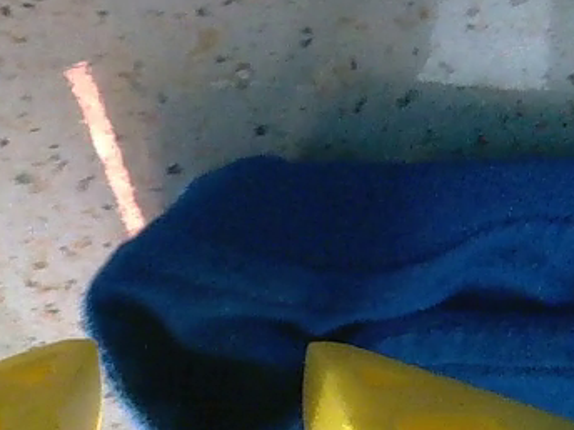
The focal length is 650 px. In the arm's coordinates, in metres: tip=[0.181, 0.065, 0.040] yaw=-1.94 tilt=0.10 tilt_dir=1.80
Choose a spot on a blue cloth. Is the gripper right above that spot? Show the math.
Blue cloth: at (556, 285)
Spot straight below the gripper: (207, 310)
Error right in the picture ≈ 0.054 m
Error up in the picture ≈ 0.006 m
Picture right, in the arm's axes = (cos(yaw), sin(yaw)) = (cos(-1.94), sin(-1.94)) = (-0.361, -0.933)
Picture up, in the arm's axes = (-sin(yaw), cos(yaw)) = (0.933, -0.361)
Move = error right × picture right + error up × picture up = 0.054 × (-0.361, -0.933) + 0.006 × (0.933, -0.361) = (-0.014, -0.053) m
Target = tip + move = (0.181, 0.065) + (-0.014, -0.053) = (0.167, 0.012) m
Length of the move = √((-0.014)² + (-0.053)²) = 0.055 m
Lined up (within 0.02 m)? 0.055 ≥ 0.02, so no
